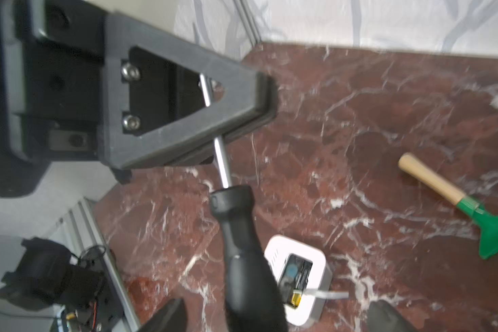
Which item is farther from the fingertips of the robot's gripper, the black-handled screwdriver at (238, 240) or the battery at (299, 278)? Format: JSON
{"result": "battery"}
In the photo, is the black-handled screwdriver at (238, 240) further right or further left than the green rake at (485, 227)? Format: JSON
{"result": "left"}
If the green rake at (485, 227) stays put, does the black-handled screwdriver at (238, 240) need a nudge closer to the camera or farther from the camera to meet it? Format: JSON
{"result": "farther"}
